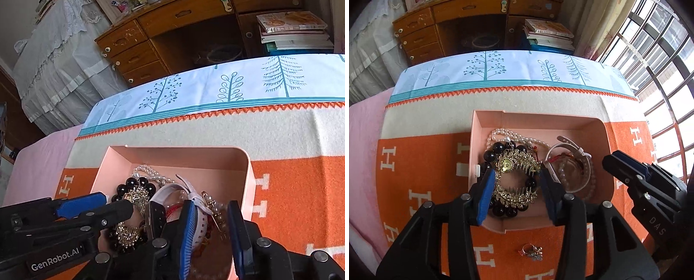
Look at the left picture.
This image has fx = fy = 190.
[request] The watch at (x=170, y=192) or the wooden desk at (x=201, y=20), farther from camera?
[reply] The wooden desk
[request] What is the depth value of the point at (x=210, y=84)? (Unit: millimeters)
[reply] 291 millimeters
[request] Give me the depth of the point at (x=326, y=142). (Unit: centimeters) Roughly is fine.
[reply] 15 centimeters
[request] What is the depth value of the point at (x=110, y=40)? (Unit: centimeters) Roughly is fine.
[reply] 102 centimeters
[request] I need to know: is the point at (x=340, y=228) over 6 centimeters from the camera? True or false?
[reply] True
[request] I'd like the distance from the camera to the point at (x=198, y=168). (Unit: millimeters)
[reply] 209 millimeters
